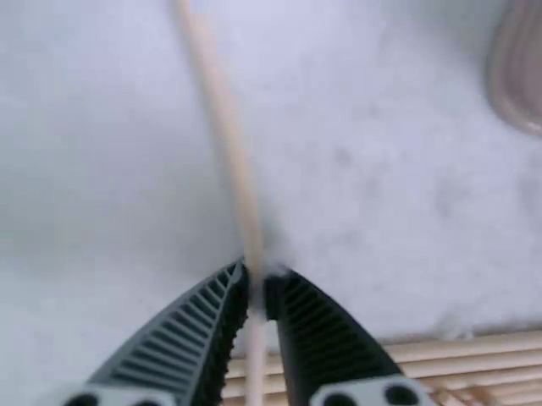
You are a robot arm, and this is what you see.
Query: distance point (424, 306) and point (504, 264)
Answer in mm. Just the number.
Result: 30
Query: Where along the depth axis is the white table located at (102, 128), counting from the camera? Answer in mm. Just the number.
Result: 113
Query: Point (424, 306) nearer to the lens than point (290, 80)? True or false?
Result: false
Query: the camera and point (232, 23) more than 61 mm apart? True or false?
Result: true
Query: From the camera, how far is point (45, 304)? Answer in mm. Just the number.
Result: 130
